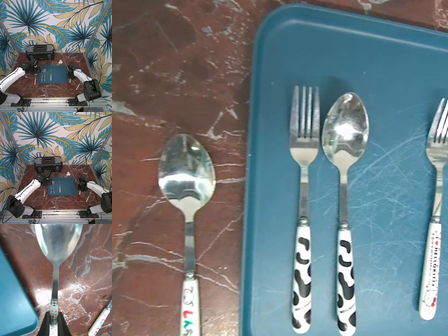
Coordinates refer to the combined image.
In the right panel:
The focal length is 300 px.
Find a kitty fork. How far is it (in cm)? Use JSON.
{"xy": [437, 208], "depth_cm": 26.3}
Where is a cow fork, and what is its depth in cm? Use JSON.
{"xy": [302, 214], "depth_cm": 23.7}
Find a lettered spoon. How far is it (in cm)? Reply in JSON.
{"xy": [189, 250], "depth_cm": 22.6}
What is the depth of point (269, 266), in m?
0.241
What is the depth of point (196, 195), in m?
0.218
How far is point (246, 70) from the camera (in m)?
0.230
